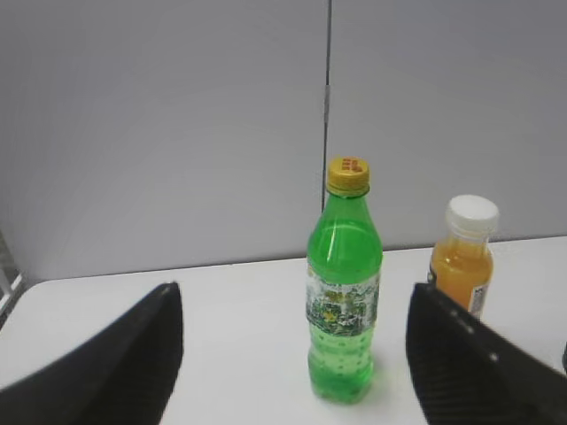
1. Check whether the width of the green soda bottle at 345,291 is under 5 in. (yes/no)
Yes
